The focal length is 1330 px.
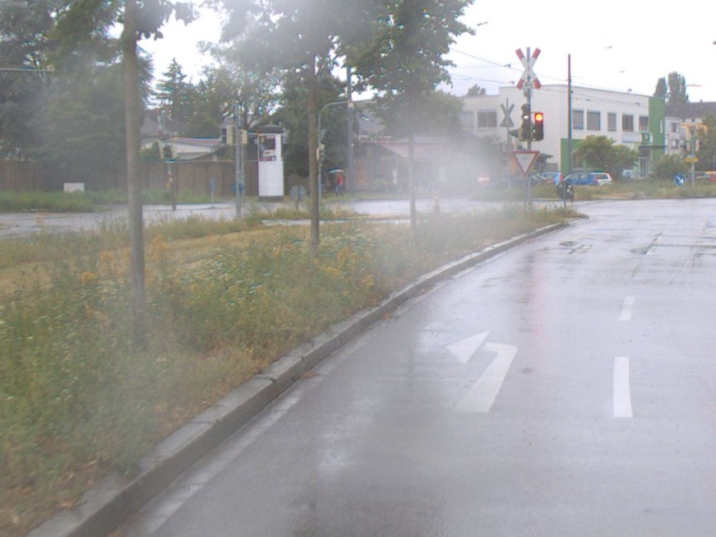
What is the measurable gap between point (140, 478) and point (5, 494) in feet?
2.25

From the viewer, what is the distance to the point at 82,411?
24.0 feet

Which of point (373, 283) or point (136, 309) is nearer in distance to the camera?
point (136, 309)

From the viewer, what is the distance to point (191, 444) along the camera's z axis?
277 inches

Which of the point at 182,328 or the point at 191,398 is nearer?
the point at 191,398

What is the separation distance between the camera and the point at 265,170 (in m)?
78.0

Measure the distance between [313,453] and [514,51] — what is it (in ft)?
114

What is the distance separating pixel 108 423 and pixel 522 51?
3609 cm

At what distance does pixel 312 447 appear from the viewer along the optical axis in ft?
24.7

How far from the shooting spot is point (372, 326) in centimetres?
1347

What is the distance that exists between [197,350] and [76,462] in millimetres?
2954

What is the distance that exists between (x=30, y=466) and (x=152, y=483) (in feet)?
1.99

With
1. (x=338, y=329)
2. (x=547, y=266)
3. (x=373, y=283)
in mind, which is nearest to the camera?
(x=338, y=329)

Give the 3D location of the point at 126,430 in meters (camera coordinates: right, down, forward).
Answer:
(-1.17, 0.78, 6.88)

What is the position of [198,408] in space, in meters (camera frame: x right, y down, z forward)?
(-0.94, 0.79, 8.05)

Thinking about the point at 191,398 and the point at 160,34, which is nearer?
the point at 191,398

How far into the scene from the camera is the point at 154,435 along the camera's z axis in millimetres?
6653

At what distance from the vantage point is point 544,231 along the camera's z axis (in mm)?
33791

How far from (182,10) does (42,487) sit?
518 cm

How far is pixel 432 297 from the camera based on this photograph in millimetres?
16462

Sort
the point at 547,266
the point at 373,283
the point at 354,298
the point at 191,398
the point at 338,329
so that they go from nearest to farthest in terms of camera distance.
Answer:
the point at 191,398 < the point at 338,329 < the point at 354,298 < the point at 373,283 < the point at 547,266

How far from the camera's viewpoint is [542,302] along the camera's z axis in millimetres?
36923

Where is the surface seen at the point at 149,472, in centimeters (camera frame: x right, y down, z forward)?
(-96, 90, 632)
